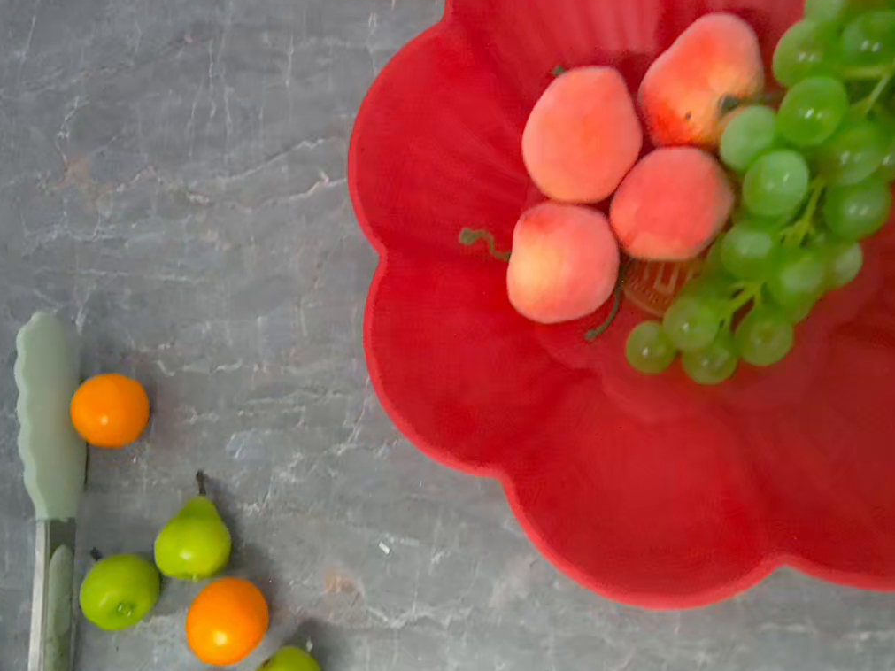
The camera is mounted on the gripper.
### For my lab report, what is the width of the peach located at [581, 143]?
Roughly 4.0 cm

### the depth at the peach located at [581, 143]?
Roughly 20.6 cm

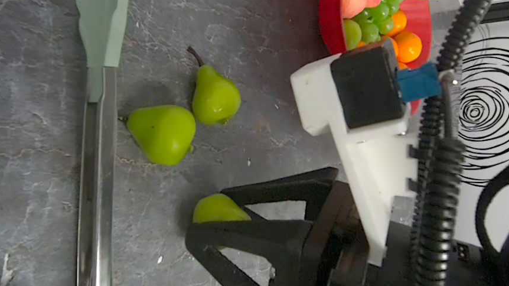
### For my lab report, what is the width of the pear located at [160, 126]?
Roughly 3.0 cm

### the depth at the pear located at [160, 126]?
Roughly 20.2 cm

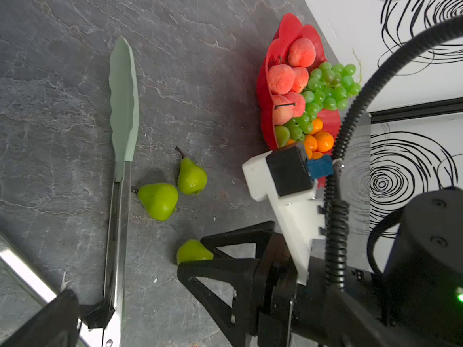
### the depth at the red scalloped fruit bowl?
Roughly 40.2 cm

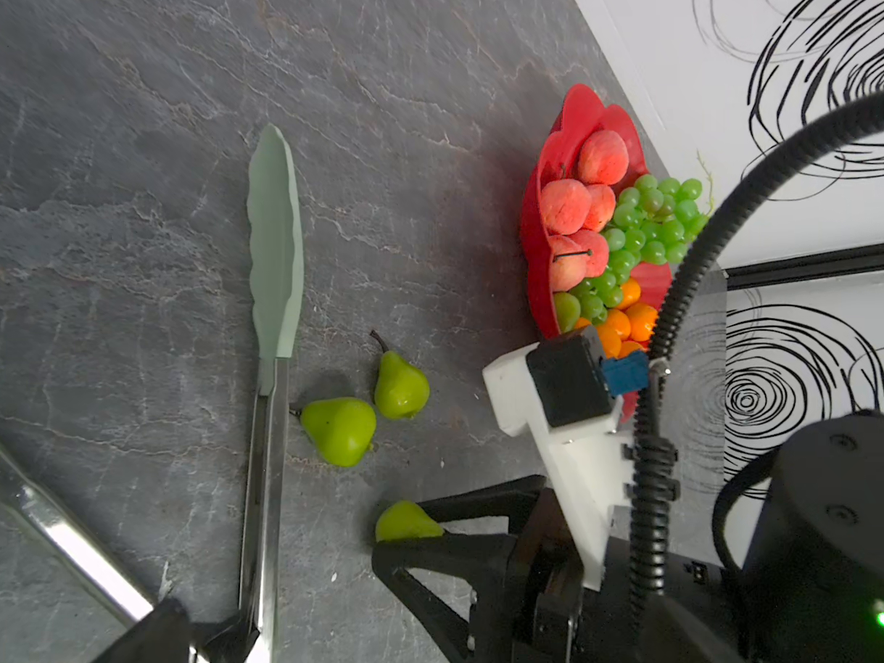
### the depth at the pear located at [339, 421]?
Roughly 22.2 cm

